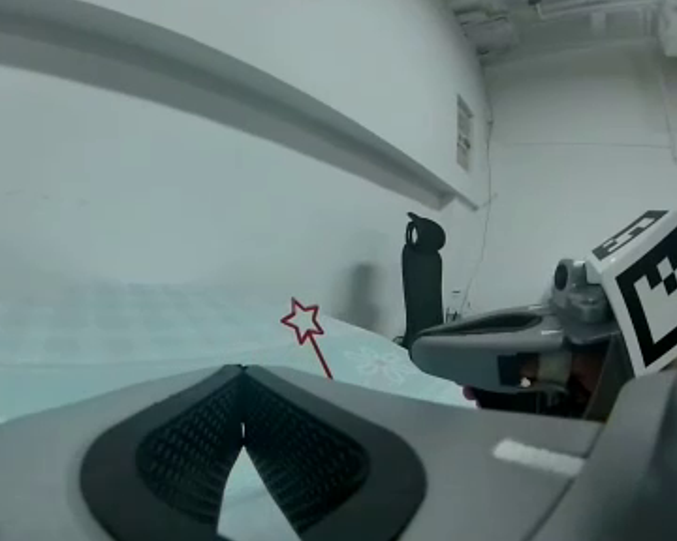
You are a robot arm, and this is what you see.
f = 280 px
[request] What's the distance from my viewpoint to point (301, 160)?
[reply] 43.8in.
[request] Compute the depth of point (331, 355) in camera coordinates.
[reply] 25.1in.
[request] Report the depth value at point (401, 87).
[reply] 53.6in.
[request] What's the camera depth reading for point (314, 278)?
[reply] 52.1in.
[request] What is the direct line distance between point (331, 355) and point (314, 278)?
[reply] 27.9in.
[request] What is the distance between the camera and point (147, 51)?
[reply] 21.5in.
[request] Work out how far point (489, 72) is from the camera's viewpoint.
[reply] 102.8in.
